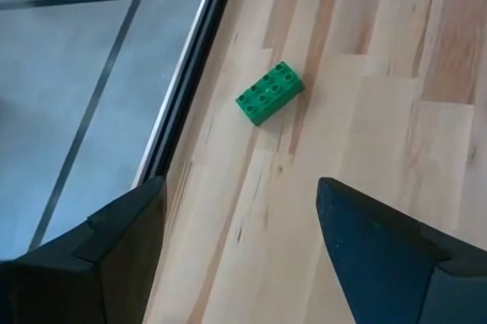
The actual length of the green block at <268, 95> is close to 6.4 centimeters.
